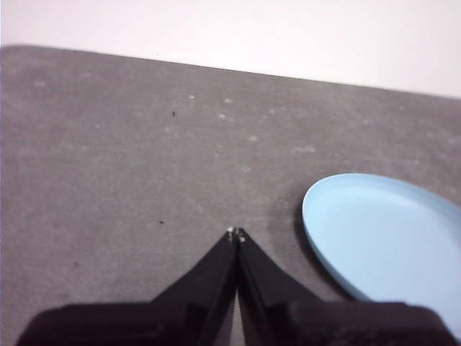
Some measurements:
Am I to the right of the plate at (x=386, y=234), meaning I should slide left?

no

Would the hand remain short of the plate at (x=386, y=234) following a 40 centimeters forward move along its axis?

no

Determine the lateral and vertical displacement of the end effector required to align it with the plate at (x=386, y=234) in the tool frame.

15.6 centimeters to the right, 10.7 centimeters down

